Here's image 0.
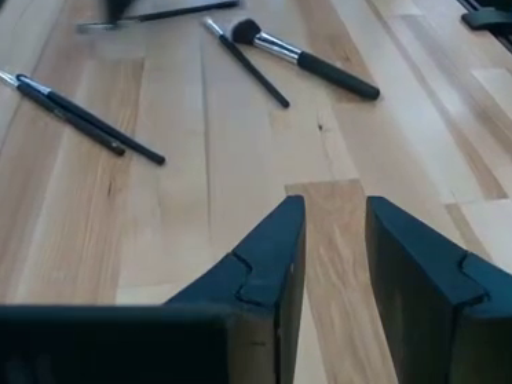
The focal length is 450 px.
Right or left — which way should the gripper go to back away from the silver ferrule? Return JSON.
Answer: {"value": "right"}
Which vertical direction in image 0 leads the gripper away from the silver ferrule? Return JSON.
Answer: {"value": "down"}
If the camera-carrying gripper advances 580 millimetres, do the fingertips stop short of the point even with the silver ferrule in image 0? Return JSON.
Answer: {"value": false}
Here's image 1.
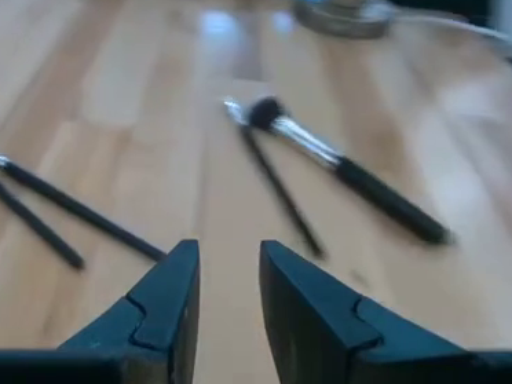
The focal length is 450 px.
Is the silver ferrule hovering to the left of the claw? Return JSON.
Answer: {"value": false}
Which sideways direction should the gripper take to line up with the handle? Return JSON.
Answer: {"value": "right"}
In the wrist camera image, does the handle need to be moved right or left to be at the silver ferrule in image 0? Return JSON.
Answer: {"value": "left"}
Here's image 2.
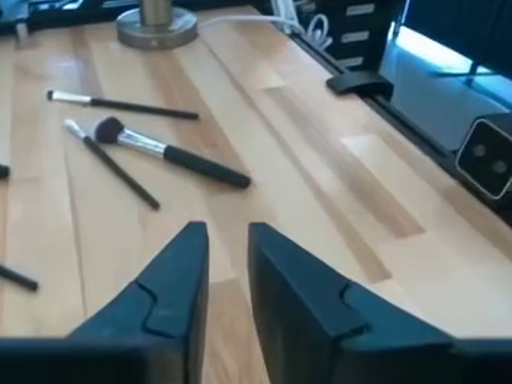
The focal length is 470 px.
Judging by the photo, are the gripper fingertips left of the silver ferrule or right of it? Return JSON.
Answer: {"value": "right"}
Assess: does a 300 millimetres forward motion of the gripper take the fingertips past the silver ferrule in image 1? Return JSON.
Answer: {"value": true}
